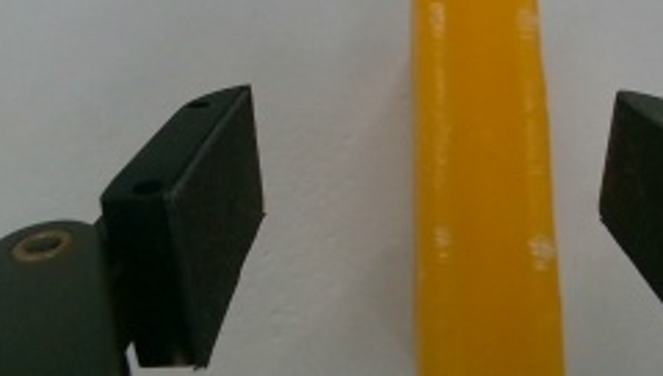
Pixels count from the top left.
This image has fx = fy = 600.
Of the two, the spot at (53, 288) and the block at (484, 158), the one nearest the camera is the spot at (53, 288).
Looking through the camera, the spot at (87, 150) is about 21 cm away.
The picture puts the spot at (404, 95) at a depth of 20 cm.
The segment joining the spot at (294, 12) and the block at (484, 158) has a length of 11 cm.
